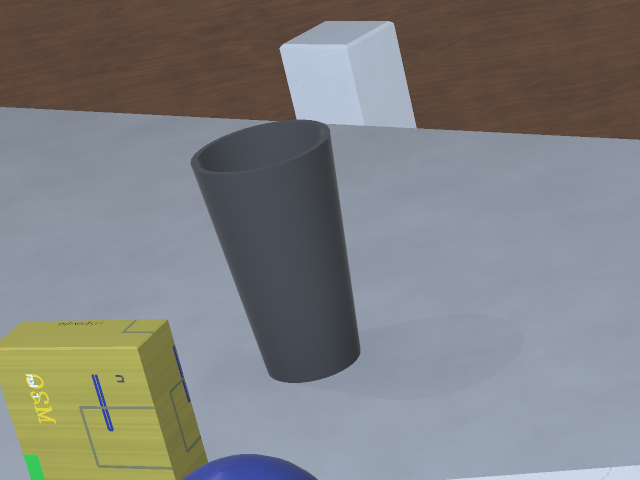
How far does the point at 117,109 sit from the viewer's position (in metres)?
3.745

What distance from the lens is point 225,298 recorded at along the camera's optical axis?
98.1 cm

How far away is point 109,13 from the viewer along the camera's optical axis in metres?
3.667

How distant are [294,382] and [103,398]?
130mm

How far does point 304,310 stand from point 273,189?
0.208 feet

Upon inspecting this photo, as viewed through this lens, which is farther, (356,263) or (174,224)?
(174,224)

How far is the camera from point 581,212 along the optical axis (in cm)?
98.0

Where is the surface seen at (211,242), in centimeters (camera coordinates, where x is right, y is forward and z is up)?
(-6.3, 106.3, -0.1)

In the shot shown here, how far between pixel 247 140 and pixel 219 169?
0.066 ft

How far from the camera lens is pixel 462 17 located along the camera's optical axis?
361.3cm

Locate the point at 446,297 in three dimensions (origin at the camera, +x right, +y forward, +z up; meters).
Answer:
(0.063, 0.917, -0.029)

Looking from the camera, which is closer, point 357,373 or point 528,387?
point 528,387

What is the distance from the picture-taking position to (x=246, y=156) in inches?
34.45

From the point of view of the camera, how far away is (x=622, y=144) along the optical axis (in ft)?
3.477

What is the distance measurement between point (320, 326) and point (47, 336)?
139 mm

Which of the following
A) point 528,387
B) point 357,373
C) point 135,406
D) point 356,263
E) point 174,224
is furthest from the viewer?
point 174,224

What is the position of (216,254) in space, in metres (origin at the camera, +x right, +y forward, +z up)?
(-0.059, 1.044, -0.008)

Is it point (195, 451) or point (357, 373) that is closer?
point (195, 451)

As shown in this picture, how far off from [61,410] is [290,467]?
0.531 ft

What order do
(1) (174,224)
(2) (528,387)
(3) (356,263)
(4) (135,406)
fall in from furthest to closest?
(1) (174,224), (3) (356,263), (2) (528,387), (4) (135,406)

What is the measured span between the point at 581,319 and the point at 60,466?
0.252 meters

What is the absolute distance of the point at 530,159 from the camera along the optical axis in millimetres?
1071

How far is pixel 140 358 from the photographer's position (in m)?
0.744
